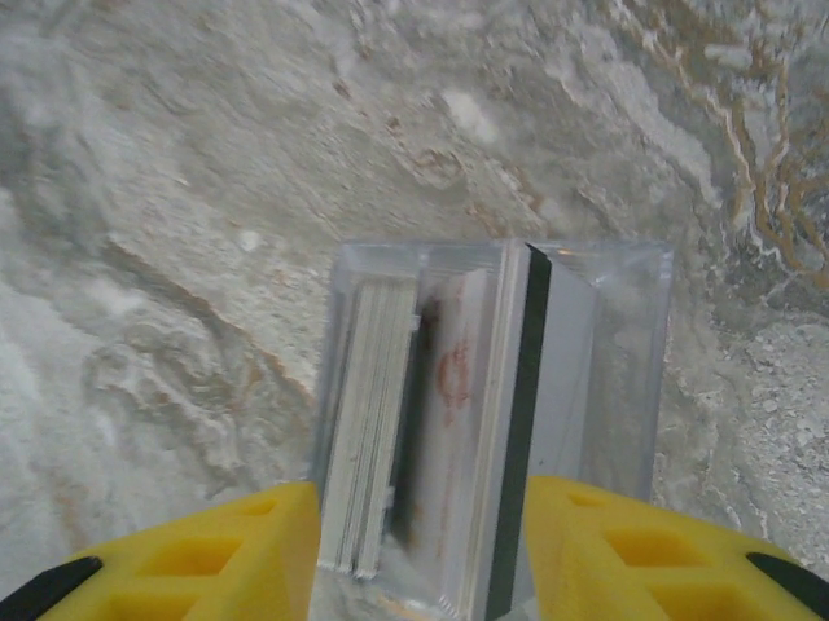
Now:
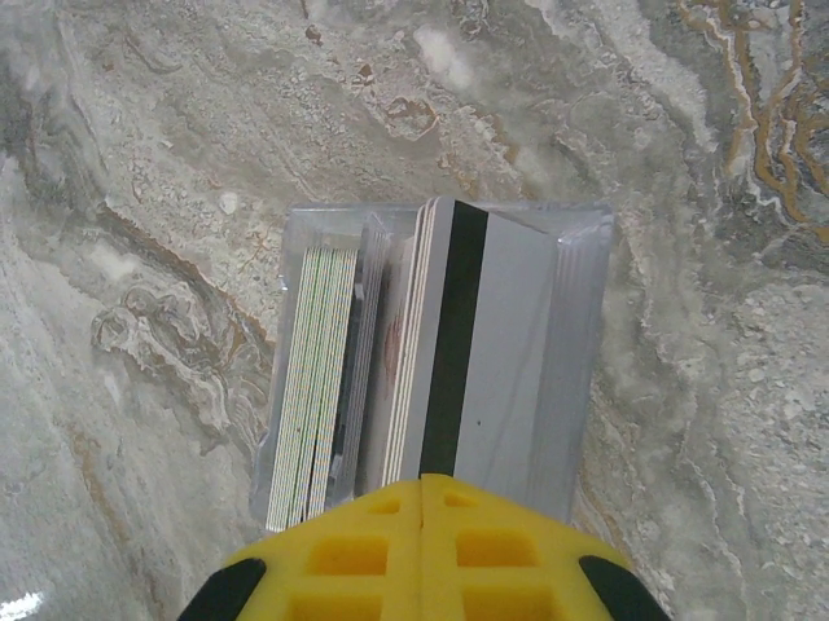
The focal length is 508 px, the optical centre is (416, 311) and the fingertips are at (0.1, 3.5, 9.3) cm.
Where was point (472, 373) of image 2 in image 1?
[538, 405]
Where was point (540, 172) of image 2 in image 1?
[564, 221]
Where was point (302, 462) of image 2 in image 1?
[354, 493]
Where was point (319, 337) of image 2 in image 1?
[378, 365]
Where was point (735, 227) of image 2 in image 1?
[742, 273]
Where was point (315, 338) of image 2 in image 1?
[374, 367]
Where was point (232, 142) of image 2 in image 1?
[254, 183]
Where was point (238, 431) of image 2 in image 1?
[251, 471]
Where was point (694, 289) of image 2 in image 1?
[710, 327]
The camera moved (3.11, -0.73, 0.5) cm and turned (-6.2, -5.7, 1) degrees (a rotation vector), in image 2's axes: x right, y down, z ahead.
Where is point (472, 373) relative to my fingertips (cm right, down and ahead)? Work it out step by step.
Match in image 1: (538, 405)
Lens distortion: small
With the camera's turn undone = (538, 405) rotated by (6.2, 5.7, -1) degrees = (592, 348)
Parallax in x = 592 - 472 = 120 px
Pixels from centre = 592 - 416 = 176 px
Depth = (focal length * move right - pixels from centre * move ahead) / parallax = (508 * 3.11 - 176 * 0.5) / 120 = (1579.88 - 88) / 120 = 1491.88 / 120 = 12.4 cm
Right of the camera = (x - centre x) * depth / focal length = (472 - 416) * 12.4 / 508 = 1.4 cm
Down from the camera = (y - centre y) * depth / focal length = (373 - 311) * 12.4 / 508 = 1.5 cm
Offset = (right, down, depth) - fingertips = (1.4, 1.5, 12.4) - (0.1, 3.5, 9.3) = (1.3, -2.0, 3.1) cm
Between the fingers? no
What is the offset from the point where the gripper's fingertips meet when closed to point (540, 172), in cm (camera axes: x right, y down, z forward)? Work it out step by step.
Match in image 1: (564, 221)
Lens distortion: small
With the camera's turn undone = (564, 221) rotated by (6.2, 5.7, -1) degrees = (623, 155)
Parallax in x = 623 - 540 = 83 px
Pixels from centre = 623 - 416 = 207 px
Depth = (focal length * move right - pixels from centre * move ahead) / parallax = (508 * 3.11 - 207 * 0.5) / 83 = (1579.88 - 103.5) / 83 = 1476.38 / 83 = 17.8 cm
Right of the camera = (x - centre x) * depth / focal length = (540 - 416) * 17.8 / 508 = 4.3 cm
Down from the camera = (y - centre y) * depth / focal length = (172 - 311) * 17.8 / 508 = -4.9 cm
Offset = (right, down, depth) - fingertips = (4.3, -4.9, 17.8) - (0.1, 3.5, 9.3) = (4.2, -8.4, 8.5) cm
Between the fingers? no
